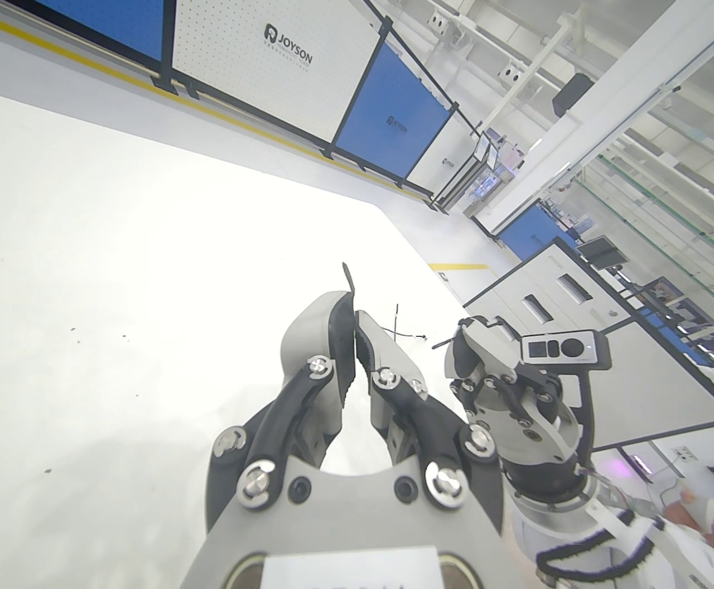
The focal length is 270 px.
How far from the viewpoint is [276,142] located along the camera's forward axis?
1841 mm

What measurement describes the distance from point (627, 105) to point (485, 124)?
1.575 metres

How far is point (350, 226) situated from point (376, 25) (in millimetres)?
2080

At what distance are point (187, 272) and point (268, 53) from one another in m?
2.058

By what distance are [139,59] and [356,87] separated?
4.518 ft

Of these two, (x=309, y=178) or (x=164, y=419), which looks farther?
(x=309, y=178)

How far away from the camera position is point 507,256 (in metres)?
3.325

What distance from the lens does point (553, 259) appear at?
32.13 inches

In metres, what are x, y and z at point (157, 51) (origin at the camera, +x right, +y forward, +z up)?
(-1.091, 1.348, 1.439)

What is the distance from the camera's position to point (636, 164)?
314.3 cm

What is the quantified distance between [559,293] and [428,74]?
2.315m

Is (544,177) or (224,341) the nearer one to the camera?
(224,341)

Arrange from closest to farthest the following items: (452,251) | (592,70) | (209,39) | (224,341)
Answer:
(224,341) → (209,39) → (452,251) → (592,70)

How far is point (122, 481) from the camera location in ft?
0.487

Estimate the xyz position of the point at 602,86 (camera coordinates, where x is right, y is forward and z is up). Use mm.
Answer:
(2470, 2375, 2236)

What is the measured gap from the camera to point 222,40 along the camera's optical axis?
4.635 ft

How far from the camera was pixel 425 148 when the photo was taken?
105.19 inches

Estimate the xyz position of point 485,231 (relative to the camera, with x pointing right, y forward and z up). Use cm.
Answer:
(180.0, 341.9, 108.5)

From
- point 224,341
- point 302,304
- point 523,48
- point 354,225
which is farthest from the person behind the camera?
point 523,48

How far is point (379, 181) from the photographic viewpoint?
2660mm

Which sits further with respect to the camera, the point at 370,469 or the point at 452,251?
the point at 452,251

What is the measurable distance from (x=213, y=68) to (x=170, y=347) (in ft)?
6.878

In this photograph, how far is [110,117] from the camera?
1.099 m
